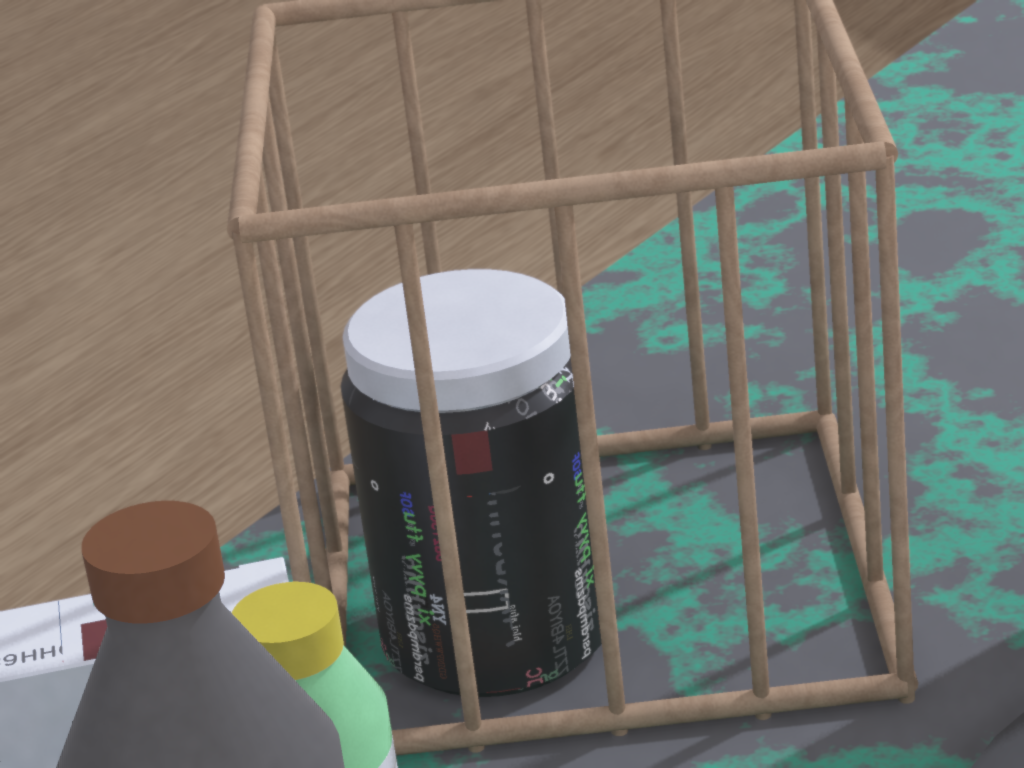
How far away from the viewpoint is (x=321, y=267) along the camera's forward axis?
326.8 centimetres

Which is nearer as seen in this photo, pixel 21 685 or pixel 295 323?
pixel 21 685

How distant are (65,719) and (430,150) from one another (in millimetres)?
2821

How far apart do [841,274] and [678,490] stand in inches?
4.72

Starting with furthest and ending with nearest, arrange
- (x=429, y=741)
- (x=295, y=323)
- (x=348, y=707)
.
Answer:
(x=295, y=323), (x=429, y=741), (x=348, y=707)

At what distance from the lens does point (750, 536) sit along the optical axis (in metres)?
0.814

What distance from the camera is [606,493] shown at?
98.2 cm

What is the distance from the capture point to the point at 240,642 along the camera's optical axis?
0.588 metres

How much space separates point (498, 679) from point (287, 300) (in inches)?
5.92

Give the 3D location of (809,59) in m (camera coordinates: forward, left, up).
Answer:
(0.927, -0.106, 0.115)

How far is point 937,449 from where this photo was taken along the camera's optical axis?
984 mm

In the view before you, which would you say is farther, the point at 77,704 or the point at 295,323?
the point at 295,323

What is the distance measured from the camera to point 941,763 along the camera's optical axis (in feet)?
2.685

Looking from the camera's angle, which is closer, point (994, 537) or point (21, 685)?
point (21, 685)

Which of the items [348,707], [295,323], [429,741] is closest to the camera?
[348,707]

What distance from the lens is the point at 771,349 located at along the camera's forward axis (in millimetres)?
1066

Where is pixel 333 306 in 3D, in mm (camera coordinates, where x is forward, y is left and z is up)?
(3169, 217, 94)

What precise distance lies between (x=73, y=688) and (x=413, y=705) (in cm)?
15.2

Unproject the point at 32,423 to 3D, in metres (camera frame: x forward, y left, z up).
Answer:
(2.990, 0.550, -0.045)

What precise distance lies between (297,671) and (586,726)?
157mm

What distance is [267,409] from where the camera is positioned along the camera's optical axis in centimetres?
78.5

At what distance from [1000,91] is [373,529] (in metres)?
0.535

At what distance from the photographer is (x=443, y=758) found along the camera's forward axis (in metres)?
0.848
